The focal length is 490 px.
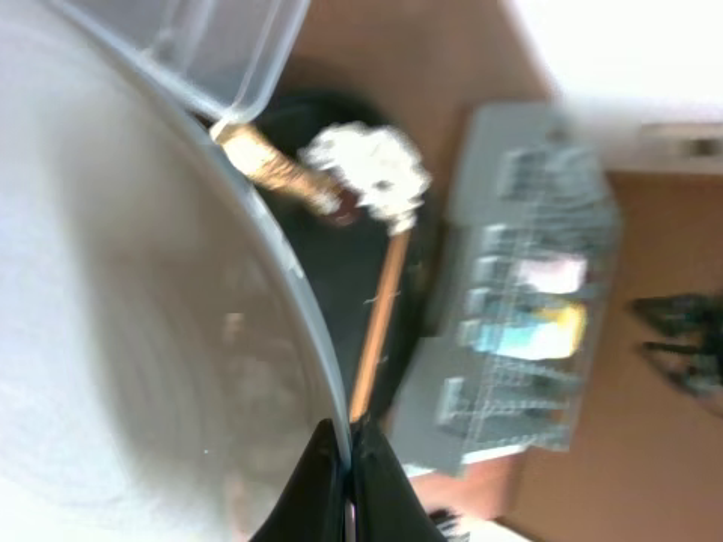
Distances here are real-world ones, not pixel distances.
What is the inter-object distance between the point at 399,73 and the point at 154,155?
1.429 ft

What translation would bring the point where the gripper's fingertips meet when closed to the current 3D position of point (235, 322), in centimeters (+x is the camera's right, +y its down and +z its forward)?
(-2.7, -2.2, 1.8)

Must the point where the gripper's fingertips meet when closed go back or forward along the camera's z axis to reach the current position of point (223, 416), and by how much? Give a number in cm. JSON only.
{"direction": "forward", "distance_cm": 2.5}

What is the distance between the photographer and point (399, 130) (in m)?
0.514

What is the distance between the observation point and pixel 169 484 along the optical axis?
0.125m

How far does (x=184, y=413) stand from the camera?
0.122m

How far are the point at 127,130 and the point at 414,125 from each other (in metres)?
0.459

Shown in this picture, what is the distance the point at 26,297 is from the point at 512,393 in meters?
0.693

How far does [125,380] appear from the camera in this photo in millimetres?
123

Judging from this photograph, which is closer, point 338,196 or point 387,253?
point 338,196

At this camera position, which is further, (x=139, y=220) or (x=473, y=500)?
(x=473, y=500)

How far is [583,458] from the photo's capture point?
0.974 m

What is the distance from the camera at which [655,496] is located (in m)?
0.896

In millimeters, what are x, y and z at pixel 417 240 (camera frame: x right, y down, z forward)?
(64, -35, 563)

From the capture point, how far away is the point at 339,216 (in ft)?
1.428

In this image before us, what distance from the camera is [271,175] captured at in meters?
0.372

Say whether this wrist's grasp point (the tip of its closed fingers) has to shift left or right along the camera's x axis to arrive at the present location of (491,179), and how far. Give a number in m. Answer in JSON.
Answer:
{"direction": "right", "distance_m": 0.164}

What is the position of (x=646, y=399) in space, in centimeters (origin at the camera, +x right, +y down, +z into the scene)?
(54.3, 24.5, 93.2)

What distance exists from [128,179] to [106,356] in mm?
46

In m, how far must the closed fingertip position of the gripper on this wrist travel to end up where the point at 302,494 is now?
0.032

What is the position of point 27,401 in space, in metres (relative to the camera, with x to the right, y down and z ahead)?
(-0.089, 0.035, 0.127)

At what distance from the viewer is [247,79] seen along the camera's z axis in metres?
0.243

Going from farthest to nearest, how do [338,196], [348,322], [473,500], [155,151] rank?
1. [473,500]
2. [348,322]
3. [338,196]
4. [155,151]

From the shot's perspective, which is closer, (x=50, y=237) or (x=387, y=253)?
(x=50, y=237)

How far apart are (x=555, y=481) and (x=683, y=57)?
79.1 cm

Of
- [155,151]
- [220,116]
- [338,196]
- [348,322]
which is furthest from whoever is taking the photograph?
[348,322]

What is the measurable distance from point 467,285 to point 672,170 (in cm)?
66.5
